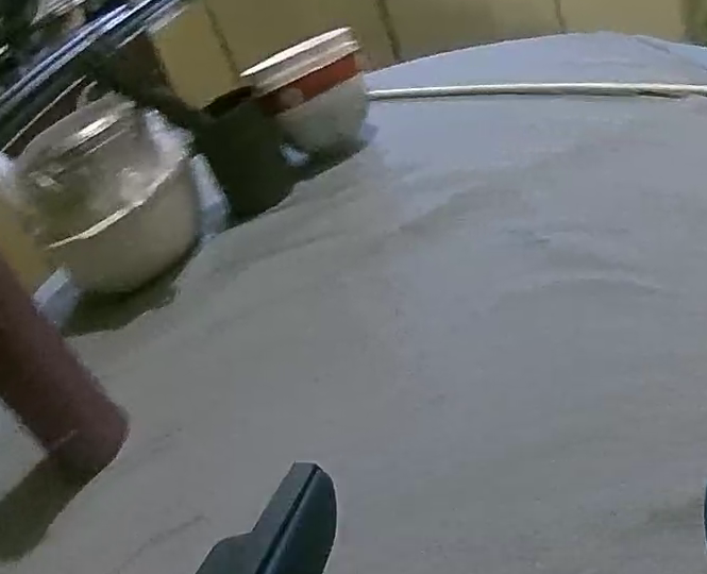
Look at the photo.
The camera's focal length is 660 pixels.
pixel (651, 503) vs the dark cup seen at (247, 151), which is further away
the dark cup seen at (247, 151)
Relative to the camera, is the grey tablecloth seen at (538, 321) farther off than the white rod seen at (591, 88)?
no
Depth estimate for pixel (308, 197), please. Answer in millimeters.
589 mm
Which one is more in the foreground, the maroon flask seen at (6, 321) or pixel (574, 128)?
the maroon flask seen at (6, 321)
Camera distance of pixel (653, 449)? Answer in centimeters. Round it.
27 cm
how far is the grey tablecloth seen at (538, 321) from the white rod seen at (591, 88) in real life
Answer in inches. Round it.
12 in
